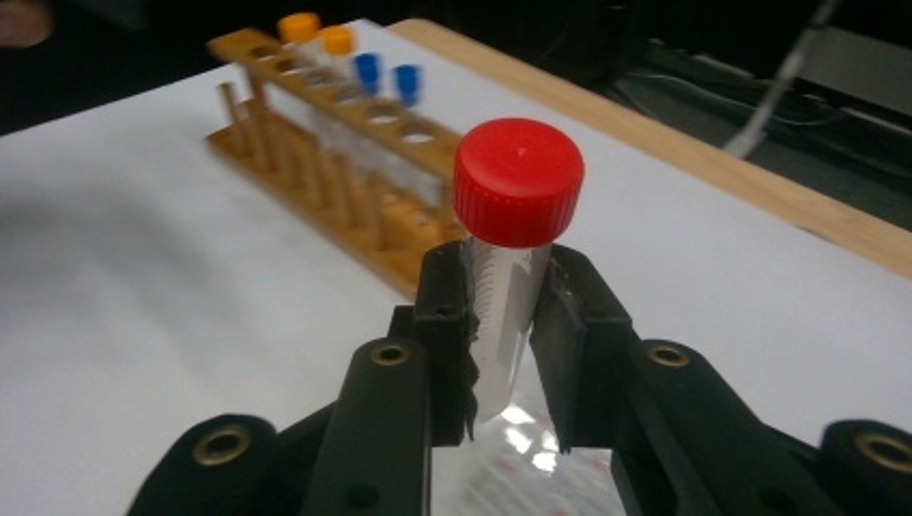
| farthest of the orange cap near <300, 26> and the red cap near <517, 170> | orange cap |
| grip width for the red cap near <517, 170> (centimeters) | 1.7 |
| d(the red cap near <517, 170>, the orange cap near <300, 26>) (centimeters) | 27.7 |
